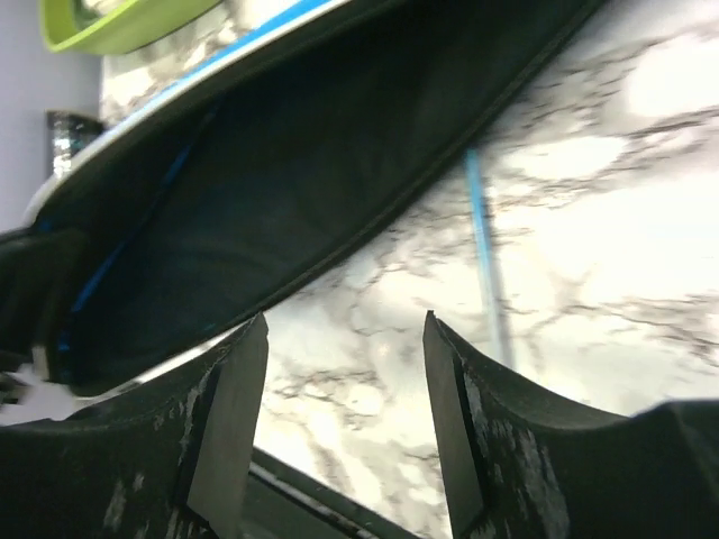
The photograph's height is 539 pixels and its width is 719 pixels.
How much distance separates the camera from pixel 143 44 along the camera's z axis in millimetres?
562

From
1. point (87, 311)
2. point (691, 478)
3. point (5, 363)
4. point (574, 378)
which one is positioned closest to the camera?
point (691, 478)

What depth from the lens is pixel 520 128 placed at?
11.39 inches

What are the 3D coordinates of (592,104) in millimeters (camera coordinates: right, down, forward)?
(139, -101, 264)

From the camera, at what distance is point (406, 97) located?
29.9 cm

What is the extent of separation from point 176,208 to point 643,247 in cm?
30.9

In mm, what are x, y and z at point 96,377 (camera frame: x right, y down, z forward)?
(-197, 78, 323)

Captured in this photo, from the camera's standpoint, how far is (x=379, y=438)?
362 millimetres

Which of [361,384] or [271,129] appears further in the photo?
[361,384]

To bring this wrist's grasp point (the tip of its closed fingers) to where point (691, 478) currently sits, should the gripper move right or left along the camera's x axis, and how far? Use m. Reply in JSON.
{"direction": "right", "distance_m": 0.031}

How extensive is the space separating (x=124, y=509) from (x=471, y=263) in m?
0.276

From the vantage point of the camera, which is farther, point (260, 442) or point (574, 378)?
point (260, 442)

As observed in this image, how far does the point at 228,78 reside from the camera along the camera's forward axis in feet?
0.667

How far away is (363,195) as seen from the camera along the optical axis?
0.328 metres

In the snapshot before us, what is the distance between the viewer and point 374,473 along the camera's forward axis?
0.365m

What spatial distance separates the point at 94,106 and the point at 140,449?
0.761m

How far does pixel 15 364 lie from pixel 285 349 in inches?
8.82

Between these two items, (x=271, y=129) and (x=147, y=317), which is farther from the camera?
(x=147, y=317)

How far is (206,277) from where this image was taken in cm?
34.2

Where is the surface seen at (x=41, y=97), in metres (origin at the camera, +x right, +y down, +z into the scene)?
(-0.457, -0.248, 0.620)

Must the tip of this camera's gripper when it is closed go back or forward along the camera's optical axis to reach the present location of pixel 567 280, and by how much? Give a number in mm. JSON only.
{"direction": "forward", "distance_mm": 125}

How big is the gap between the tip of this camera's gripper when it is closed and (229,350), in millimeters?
45

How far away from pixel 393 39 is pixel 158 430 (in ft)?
0.940

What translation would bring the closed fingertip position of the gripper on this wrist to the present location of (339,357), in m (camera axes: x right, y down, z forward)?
(-0.014, 0.055, 0.237)

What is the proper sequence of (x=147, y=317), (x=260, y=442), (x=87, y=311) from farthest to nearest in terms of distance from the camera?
1. (x=260, y=442)
2. (x=147, y=317)
3. (x=87, y=311)

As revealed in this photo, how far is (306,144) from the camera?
1.063 ft

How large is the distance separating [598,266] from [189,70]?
1.599 ft
